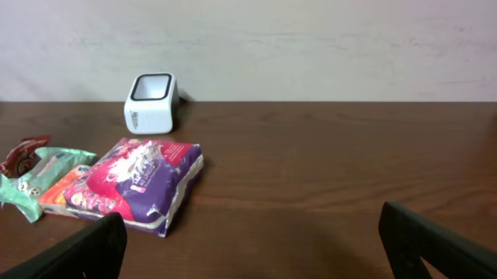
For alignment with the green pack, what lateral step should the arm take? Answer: Roughly 27.9 centimetres to the left for the green pack.
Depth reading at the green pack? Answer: Approximately 30.8 centimetres.
